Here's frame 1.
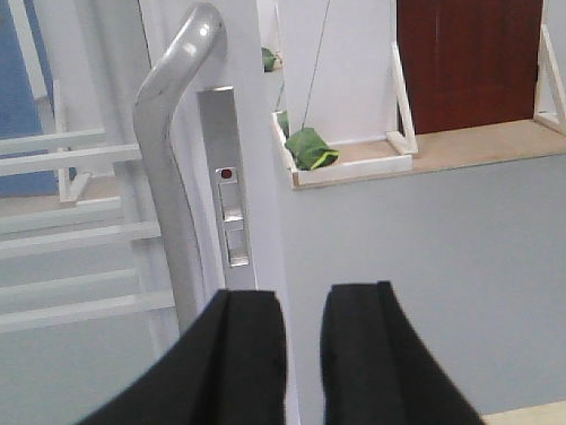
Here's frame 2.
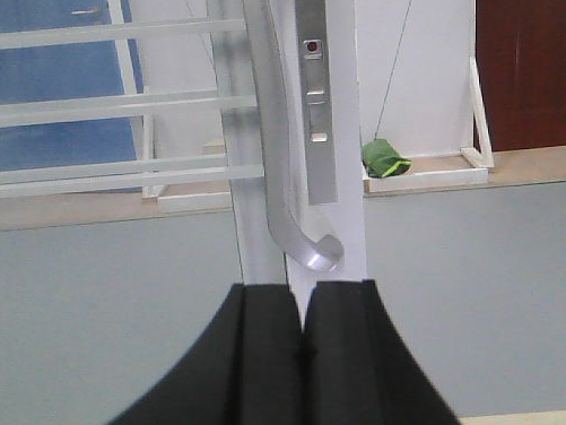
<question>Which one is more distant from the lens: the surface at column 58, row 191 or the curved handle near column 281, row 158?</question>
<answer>surface at column 58, row 191</answer>
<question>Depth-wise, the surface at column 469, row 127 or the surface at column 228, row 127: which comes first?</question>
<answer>surface at column 228, row 127</answer>
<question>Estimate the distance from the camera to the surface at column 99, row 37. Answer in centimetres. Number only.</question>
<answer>53.5</answer>
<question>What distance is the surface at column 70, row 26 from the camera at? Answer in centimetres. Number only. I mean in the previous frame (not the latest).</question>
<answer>46.6</answer>
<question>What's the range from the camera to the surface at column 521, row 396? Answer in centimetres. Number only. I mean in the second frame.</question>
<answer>136.1</answer>
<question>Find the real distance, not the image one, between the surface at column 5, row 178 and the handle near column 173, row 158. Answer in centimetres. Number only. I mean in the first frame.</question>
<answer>19.7</answer>
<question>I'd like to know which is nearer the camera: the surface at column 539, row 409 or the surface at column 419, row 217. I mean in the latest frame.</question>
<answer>surface at column 539, row 409</answer>
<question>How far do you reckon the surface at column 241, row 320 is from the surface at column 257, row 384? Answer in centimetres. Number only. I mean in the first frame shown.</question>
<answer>1.6</answer>
